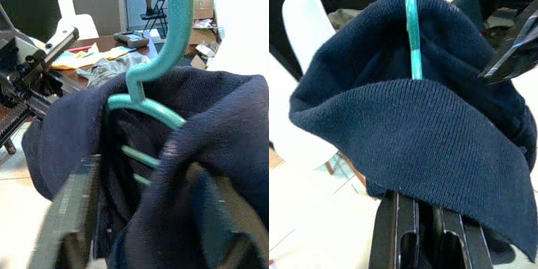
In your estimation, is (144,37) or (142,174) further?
(144,37)

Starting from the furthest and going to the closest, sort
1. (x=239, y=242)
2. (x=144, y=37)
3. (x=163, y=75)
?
(x=144, y=37), (x=163, y=75), (x=239, y=242)

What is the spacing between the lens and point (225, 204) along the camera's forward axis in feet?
0.243

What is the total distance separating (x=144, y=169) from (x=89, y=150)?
0.031m

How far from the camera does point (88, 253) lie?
0.227 feet

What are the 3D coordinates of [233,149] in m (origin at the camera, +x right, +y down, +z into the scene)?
(0.037, 0.006, 0.085)

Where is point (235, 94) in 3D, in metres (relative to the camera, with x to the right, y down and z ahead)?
(0.039, -0.015, 0.089)

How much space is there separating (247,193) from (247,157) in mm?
16

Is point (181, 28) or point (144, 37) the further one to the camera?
point (144, 37)

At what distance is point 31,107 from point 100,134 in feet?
0.295

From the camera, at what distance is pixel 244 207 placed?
2.95 inches

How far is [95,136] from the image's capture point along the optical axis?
97 mm

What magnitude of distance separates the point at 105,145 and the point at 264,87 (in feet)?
0.234

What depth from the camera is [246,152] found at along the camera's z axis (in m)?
0.087

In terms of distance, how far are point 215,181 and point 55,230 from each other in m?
0.055

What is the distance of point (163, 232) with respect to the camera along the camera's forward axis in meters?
0.093

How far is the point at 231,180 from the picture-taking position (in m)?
0.089

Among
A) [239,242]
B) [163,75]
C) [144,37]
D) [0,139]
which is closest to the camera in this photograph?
[239,242]

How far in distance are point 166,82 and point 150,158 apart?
0.126 ft

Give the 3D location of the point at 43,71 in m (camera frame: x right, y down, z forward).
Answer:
(-0.069, -0.048, 0.166)

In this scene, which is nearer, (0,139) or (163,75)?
(163,75)

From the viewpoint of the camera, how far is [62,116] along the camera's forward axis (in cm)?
11.7

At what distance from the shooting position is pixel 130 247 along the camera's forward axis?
97 millimetres
